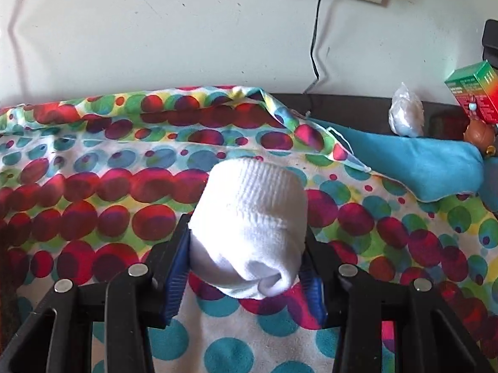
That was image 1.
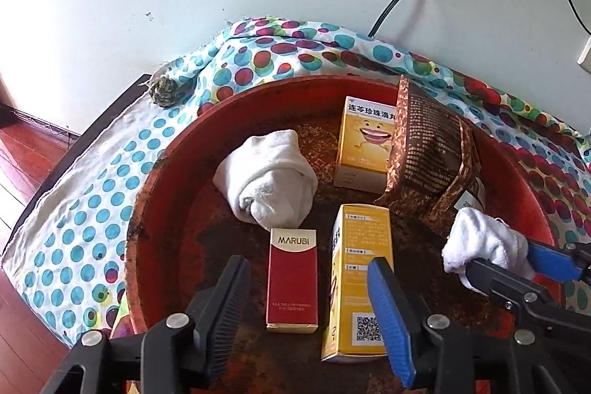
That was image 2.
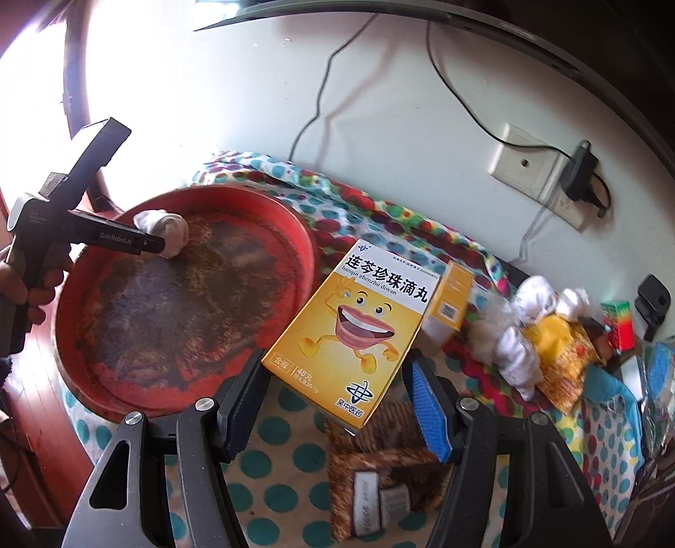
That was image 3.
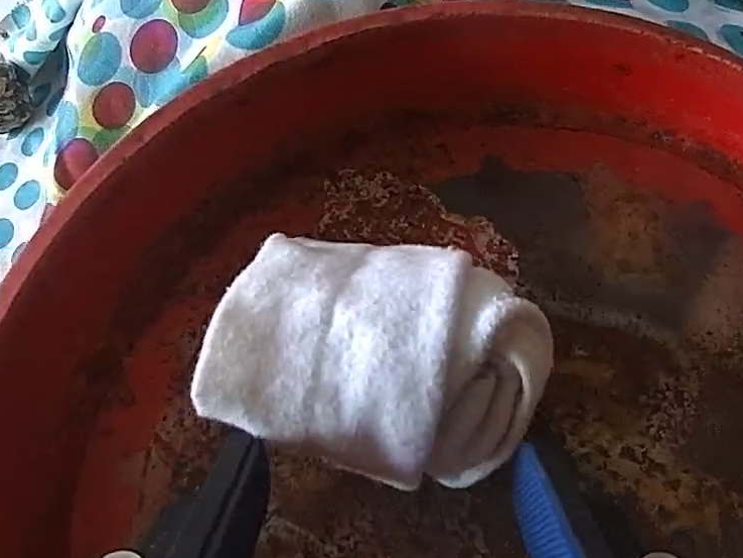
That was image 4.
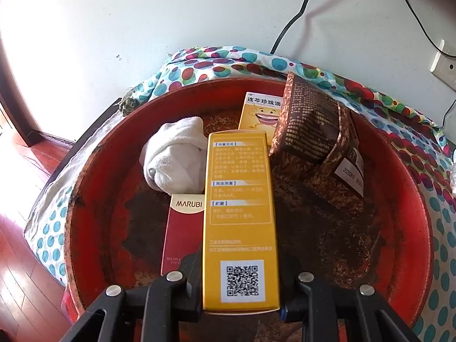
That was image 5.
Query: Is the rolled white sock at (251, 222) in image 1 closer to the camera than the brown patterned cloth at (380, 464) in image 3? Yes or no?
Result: yes
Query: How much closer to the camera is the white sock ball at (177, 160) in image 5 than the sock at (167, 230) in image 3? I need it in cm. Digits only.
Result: 9.7
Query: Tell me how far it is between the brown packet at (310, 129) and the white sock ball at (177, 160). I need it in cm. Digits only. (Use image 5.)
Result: 10.2
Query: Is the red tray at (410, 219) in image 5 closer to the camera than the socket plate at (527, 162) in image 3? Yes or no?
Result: yes
